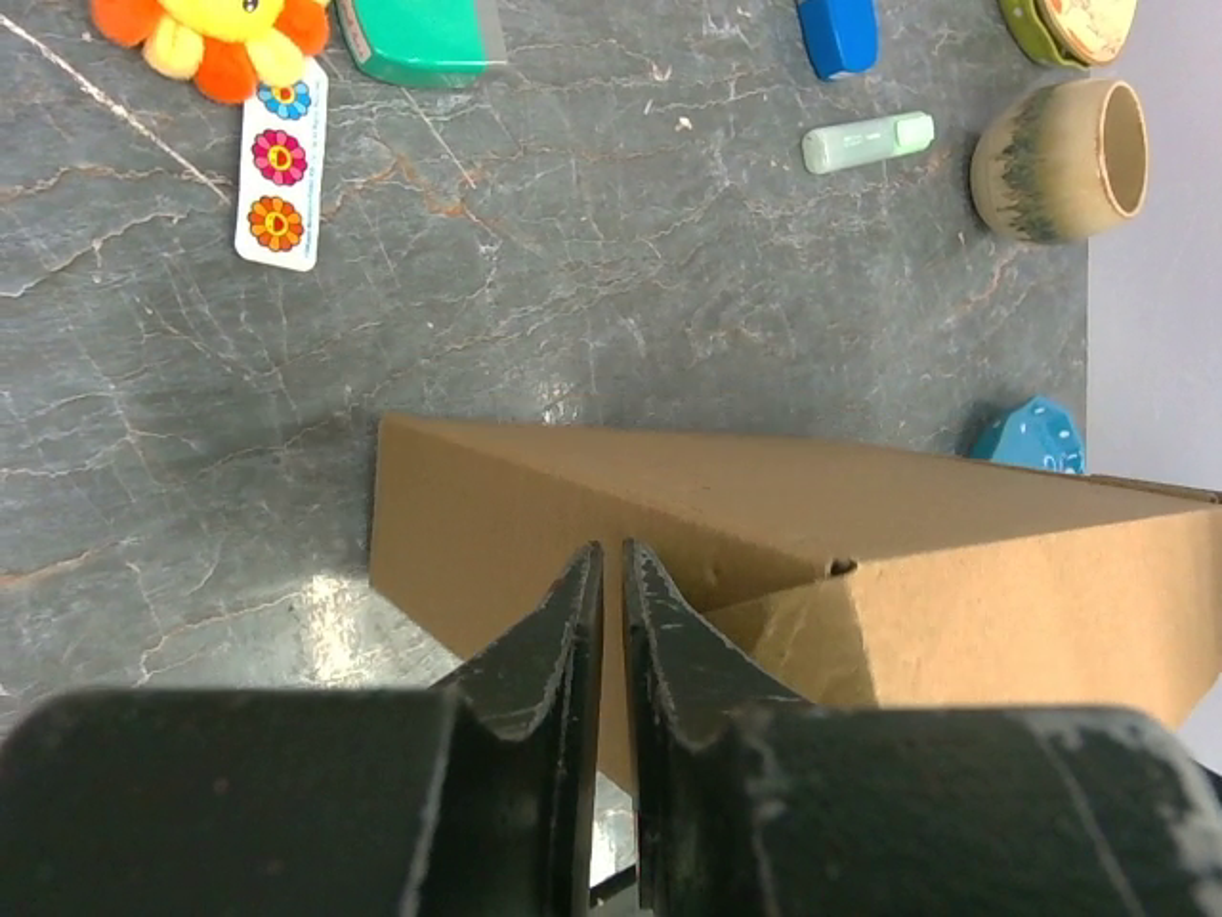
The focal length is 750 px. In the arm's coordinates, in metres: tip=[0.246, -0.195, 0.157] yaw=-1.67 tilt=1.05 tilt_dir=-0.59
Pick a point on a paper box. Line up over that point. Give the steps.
Paper box: pixel (888, 577)
Spot straight below the gripper: (354, 511)
Error right in the image ≈ 0.020 m
Error up in the image ≈ -0.002 m
Image right, in the arm's axes = (cos(yaw), sin(yaw)) = (cos(-1.67), sin(-1.67)) = (-0.099, -0.995)
Image up, in the arm's axes = (-sin(yaw), cos(yaw)) = (0.995, -0.099)
Move = error right × image right + error up × image up = 0.020 × (-0.099, -0.995) + (-0.002) × (0.995, -0.099) = (-0.004, -0.020) m
Target = tip + move = (0.246, -0.195) + (-0.004, -0.020) = (0.242, -0.215) m
Length of the move = √((-0.004)² + (-0.020)²) = 0.02040 m
Lined up before moving (within 0.02 m)? 0.02040 ≥ 0.02, so no
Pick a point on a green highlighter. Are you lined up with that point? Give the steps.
Green highlighter: pixel (409, 42)
Spot straight below the gripper: (354, 511)
Error right in the image ≈ 0.011 m
Error up in the image ≈ 0.157 m
Image right, in the arm's axes = (cos(yaw), sin(yaw)) = (cos(-1.67), sin(-1.67)) = (-0.099, -0.995)
Image up, in the arm's axes = (-sin(yaw), cos(yaw)) = (0.995, -0.099)
Move = error right × image right + error up × image up = 0.011 × (-0.099, -0.995) + 0.157 × (0.995, -0.099) = (0.155, -0.026) m
Target = tip + move = (0.246, -0.195) + (0.155, -0.026) = (0.401, -0.221) m
Length of the move = √(0.155² + (-0.026)²) = 0.157 m
Lined up (within 0.02 m)? 0.157 ≥ 0.02, so no
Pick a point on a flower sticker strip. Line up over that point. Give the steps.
Flower sticker strip: pixel (281, 119)
Spot straight below the gripper: (354, 511)
Error right in the image ≈ -0.026 m
Error up in the image ≈ 0.128 m
Image right, in the arm's axes = (cos(yaw), sin(yaw)) = (cos(-1.67), sin(-1.67)) = (-0.099, -0.995)
Image up, in the arm's axes = (-sin(yaw), cos(yaw)) = (0.995, -0.099)
Move = error right × image right + error up × image up = -0.026 × (-0.099, -0.995) + 0.128 × (0.995, -0.099) = (0.130, 0.013) m
Target = tip + move = (0.246, -0.195) + (0.130, 0.013) = (0.376, -0.182) m
Length of the move = √(0.130² + 0.013²) = 0.131 m
Lined up before moving (within 0.02 m)? 0.131 ≥ 0.02, so no
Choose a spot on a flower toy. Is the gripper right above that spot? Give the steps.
Flower toy: pixel (231, 46)
Spot straight below the gripper: (354, 511)
Error right in the image ≈ -0.042 m
Error up in the image ≈ 0.143 m
Image right, in the arm's axes = (cos(yaw), sin(yaw)) = (cos(-1.67), sin(-1.67)) = (-0.099, -0.995)
Image up, in the arm's axes = (-sin(yaw), cos(yaw)) = (0.995, -0.099)
Move = error right × image right + error up × image up = -0.042 × (-0.099, -0.995) + 0.143 × (0.995, -0.099) = (0.146, 0.028) m
Target = tip + move = (0.246, -0.195) + (0.146, 0.028) = (0.392, -0.167) m
Length of the move = √(0.146² + 0.028²) = 0.149 m
Lined up (within 0.02 m)? 0.149 ≥ 0.02, so no
